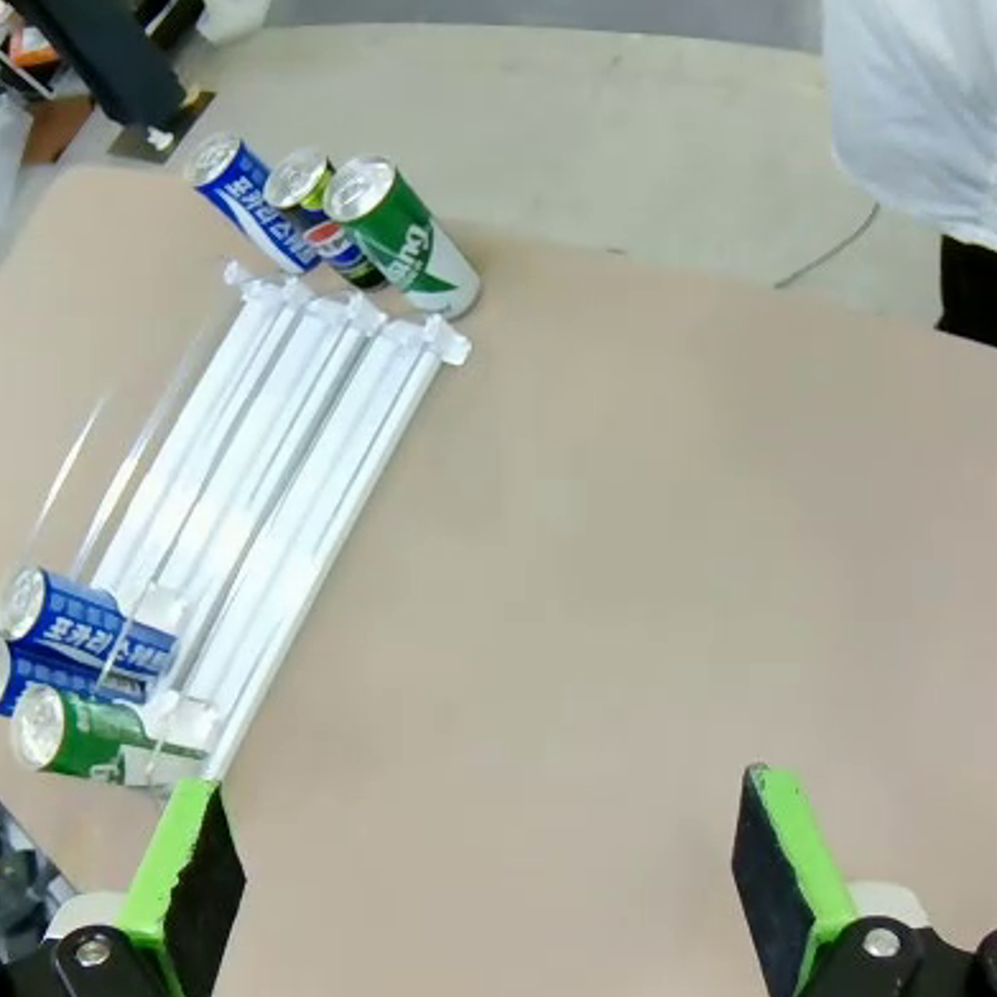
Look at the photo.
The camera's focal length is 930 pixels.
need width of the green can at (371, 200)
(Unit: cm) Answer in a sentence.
The real-world width of the green can at (371, 200) is close to 4.6 cm.
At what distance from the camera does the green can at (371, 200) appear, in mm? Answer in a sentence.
In this image, the depth of the green can at (371, 200) is roughly 547 mm.
